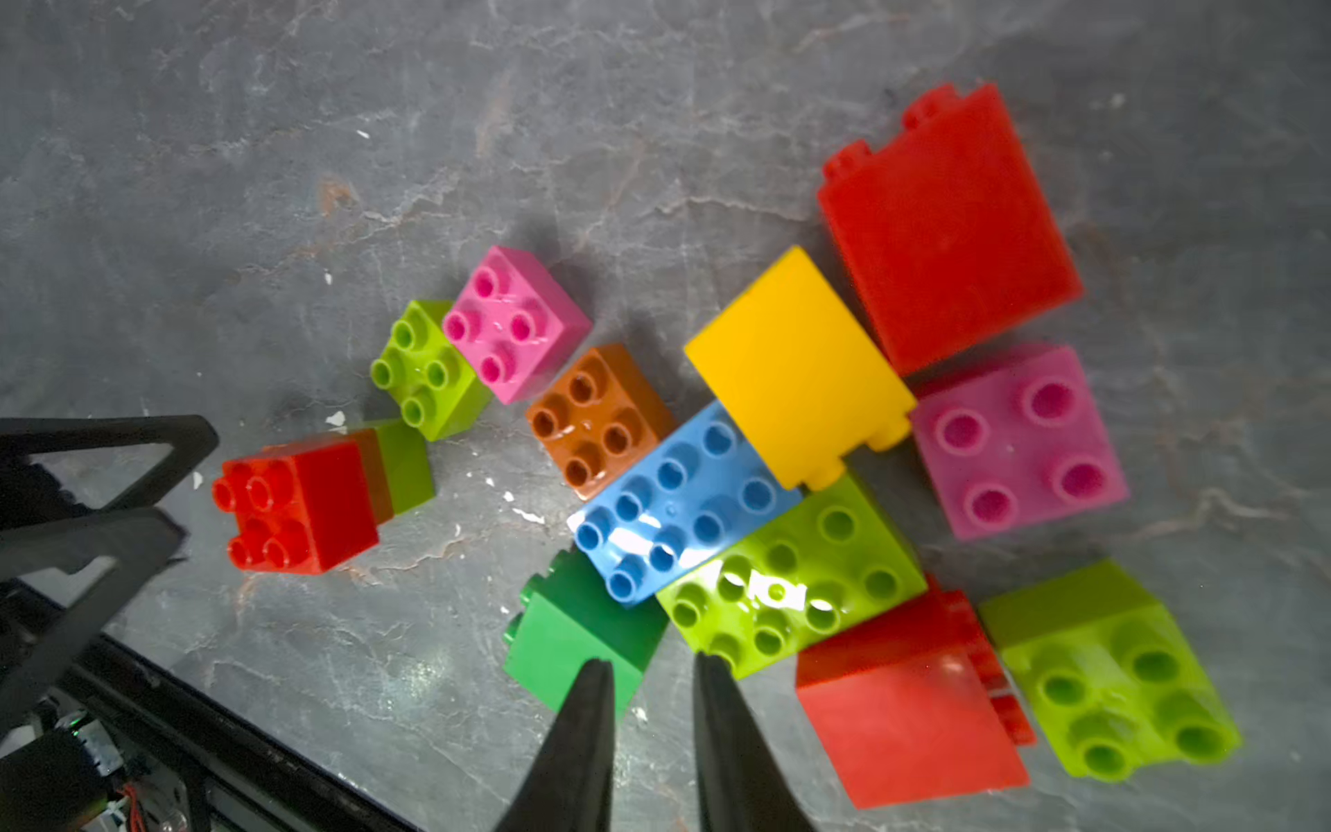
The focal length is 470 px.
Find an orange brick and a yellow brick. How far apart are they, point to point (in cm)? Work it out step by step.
Orange brick: at (598, 420), depth: about 13.1 cm
Yellow brick: at (806, 385), depth: about 10.1 cm
Gap in the image plane: about 4.9 cm
Depth gap = 13.1 - 10.1 = 3.0 cm
Distance = sqrt(gap in the image plane^2 + depth gap^2) = sqrt(4.9^2 + 3.0^2) = 5.7 cm
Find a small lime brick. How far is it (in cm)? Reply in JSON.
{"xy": [423, 371], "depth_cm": 15.1}
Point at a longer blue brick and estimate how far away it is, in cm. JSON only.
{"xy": [699, 492], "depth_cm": 12.3}
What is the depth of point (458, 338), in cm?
14.0
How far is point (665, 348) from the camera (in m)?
0.141
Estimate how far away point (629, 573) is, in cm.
13.1
